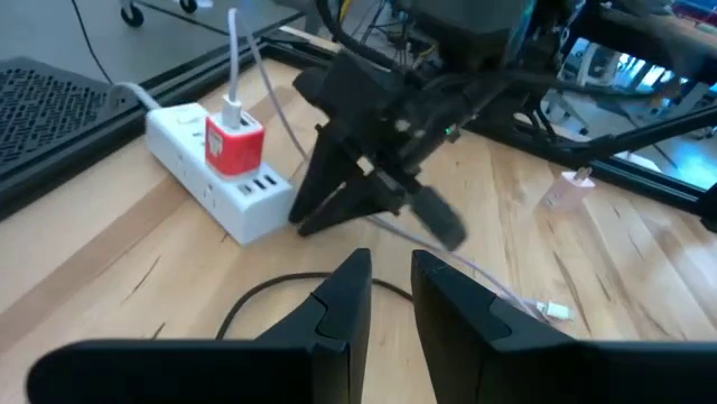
In camera coordinates, the red charger located at 233,148 has a depth of 240 millimetres.
From the lens, the spot at 388,254 is about 306 millimetres away.
Comparing how far the spot at 520,306 and the spot at 137,329 are from the camera, the nearer is the spot at 137,329.
